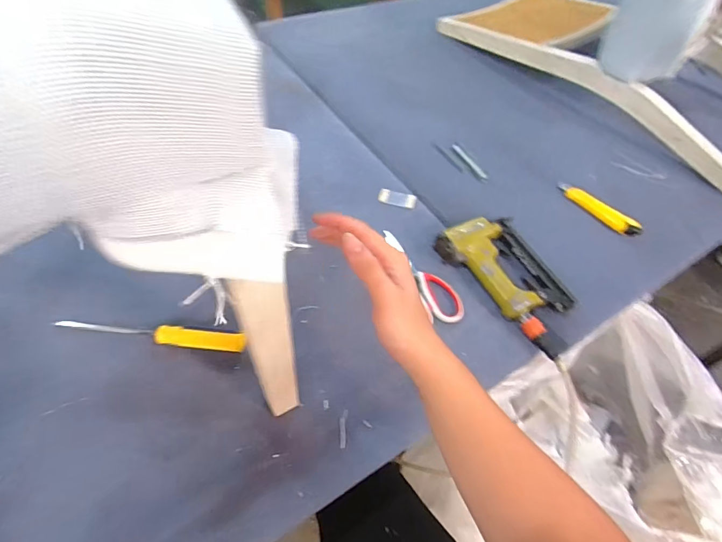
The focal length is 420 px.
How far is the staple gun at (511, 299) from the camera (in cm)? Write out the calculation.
Endpoints: (440, 233), (563, 347)
True size ≈ 25.8 cm
Size in the image = sqrt((563 - 440)^2 + (347 - 233)^2) = 168 px
Depth = focal length * true size / size in the image = 420 * 25.8 / 168 = 64.5 cm
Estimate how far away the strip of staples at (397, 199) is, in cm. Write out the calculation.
Endpoints: (378, 194), (416, 203)
True size ≈ 7.1 cm
Size in the image = sqrt((416 - 378)^2 + (203 - 194)^2) = 39 px
Depth = focal length * true size / size in the image = 420 * 7.1 / 39 = 76.5 cm
